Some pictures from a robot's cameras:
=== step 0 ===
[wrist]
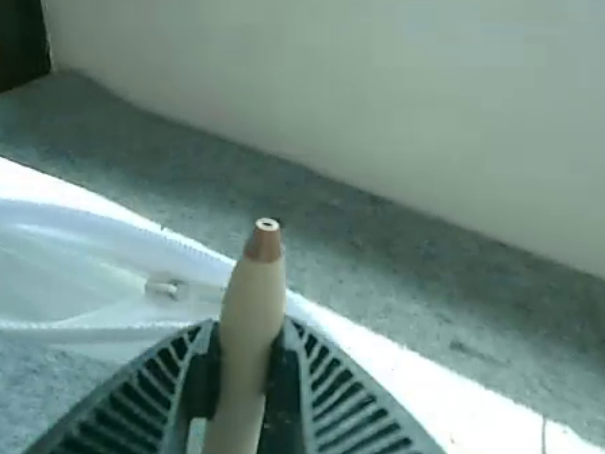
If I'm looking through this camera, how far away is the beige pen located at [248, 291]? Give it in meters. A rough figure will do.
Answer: 0.12
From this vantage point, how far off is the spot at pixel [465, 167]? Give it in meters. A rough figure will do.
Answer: 0.49
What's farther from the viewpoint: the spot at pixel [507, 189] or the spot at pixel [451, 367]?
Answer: spot at pixel [507, 189]
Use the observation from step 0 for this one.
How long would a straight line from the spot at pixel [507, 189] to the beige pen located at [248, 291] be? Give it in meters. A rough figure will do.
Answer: 0.40
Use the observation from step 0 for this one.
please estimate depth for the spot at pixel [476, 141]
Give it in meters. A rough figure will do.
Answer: 0.47
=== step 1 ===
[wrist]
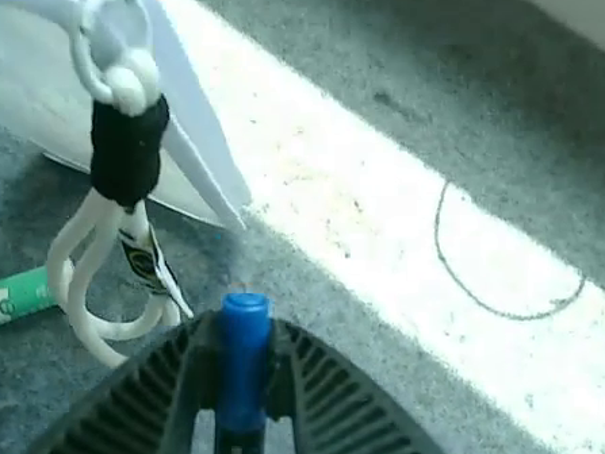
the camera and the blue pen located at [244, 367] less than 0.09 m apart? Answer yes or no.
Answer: no
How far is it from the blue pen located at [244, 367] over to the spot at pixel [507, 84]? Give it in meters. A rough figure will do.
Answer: 0.33
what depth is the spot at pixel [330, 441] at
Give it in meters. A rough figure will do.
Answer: 0.09
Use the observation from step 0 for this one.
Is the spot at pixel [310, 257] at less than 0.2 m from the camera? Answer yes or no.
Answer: no
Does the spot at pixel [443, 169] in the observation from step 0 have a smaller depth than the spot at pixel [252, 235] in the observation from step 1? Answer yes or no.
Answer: no
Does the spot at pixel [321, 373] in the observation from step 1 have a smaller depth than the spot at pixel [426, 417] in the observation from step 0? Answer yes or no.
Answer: yes
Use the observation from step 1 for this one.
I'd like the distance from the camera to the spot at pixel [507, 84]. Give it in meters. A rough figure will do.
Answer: 0.39
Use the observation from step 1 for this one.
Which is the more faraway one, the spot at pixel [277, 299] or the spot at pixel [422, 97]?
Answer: spot at pixel [422, 97]
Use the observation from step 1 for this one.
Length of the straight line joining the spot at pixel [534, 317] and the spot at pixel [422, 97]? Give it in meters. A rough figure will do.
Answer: 0.14
